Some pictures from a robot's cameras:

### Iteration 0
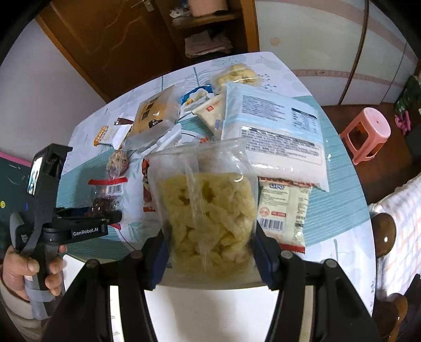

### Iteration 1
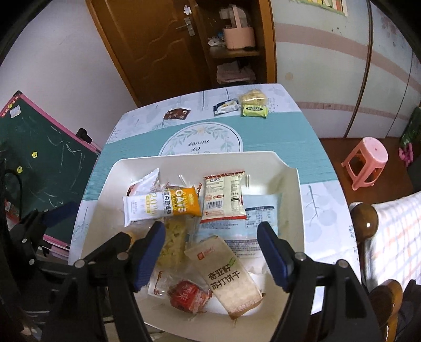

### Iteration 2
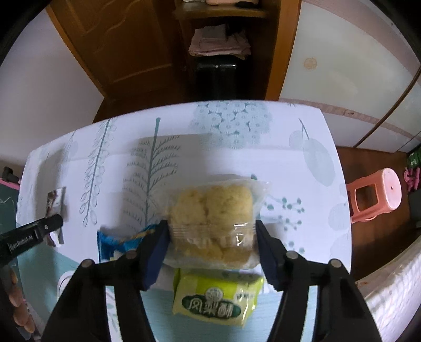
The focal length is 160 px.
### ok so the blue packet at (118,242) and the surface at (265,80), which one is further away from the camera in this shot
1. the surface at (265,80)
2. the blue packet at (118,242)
1

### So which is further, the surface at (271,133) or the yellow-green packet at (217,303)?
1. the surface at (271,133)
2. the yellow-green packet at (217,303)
1

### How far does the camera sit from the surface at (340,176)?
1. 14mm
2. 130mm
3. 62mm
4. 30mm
2

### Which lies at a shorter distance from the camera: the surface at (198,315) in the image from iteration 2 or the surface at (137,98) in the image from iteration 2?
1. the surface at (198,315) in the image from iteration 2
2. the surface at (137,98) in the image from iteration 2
1

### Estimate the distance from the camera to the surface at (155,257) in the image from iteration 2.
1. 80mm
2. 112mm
1

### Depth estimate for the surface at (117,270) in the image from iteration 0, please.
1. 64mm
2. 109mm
1

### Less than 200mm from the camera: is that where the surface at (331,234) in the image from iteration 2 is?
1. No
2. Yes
2

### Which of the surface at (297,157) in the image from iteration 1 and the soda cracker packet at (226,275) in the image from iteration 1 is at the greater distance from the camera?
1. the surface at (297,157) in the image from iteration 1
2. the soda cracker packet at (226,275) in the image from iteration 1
1

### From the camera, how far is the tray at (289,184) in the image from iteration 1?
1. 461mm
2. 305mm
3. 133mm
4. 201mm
4

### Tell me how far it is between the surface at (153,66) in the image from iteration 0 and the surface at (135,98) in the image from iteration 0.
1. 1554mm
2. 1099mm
2

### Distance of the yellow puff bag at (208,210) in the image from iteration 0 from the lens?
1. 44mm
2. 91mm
2

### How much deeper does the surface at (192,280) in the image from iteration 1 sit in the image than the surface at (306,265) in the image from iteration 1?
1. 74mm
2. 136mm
2

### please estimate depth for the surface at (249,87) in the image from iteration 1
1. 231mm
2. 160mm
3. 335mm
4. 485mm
4

